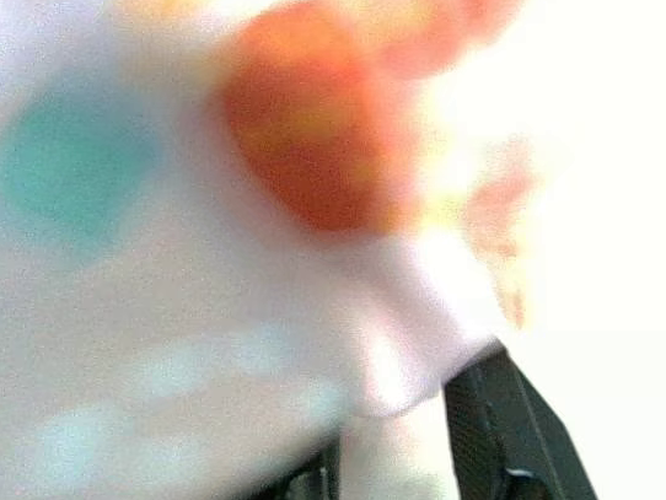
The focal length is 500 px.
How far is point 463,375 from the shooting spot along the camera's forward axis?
0.078 m

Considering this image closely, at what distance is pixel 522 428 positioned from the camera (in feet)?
0.237

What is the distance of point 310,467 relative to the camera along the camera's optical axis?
7.2 cm

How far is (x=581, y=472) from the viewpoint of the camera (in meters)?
0.067

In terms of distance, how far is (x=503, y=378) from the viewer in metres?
0.078

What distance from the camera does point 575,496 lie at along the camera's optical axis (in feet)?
0.209

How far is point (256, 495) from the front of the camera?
0.223 ft

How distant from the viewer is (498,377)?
7.8 centimetres

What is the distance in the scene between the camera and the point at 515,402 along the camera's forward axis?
0.249ft

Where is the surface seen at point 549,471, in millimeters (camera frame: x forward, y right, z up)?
(66, 29, -30)
